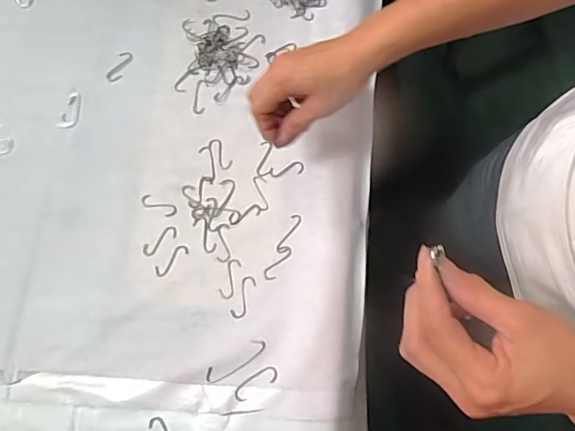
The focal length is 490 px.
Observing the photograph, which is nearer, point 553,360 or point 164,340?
point 553,360

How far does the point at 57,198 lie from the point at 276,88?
28.1 cm

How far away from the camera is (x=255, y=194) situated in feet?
1.684

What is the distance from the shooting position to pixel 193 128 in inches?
21.25

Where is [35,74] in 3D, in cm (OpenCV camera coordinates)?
(-26.6, -15.5, 59.2)

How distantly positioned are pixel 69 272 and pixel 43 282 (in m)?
0.027

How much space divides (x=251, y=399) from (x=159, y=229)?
19.0 centimetres

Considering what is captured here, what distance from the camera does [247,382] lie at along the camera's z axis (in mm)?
480

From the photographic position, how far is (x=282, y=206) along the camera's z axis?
19.91 inches

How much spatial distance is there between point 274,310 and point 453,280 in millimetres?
255

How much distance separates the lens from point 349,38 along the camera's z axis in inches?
15.25

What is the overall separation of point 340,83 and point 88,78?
31.9 cm

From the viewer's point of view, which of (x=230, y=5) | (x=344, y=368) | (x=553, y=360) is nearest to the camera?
(x=553, y=360)

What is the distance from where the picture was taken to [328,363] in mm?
457

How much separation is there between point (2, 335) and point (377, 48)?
0.450 m

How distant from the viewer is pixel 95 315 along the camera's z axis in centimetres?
52.5

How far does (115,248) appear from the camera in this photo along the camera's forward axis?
1.753 feet

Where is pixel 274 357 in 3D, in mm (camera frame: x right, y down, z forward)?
(-8, 133, 476)

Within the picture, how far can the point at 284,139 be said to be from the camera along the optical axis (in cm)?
44.4

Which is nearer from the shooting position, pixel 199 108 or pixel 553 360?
pixel 553 360

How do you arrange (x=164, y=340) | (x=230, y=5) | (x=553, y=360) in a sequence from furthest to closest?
(x=230, y=5), (x=164, y=340), (x=553, y=360)

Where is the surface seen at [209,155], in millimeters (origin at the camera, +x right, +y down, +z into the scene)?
(-76, -63, 531)

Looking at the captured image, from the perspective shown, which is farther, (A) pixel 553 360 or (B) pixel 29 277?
(B) pixel 29 277
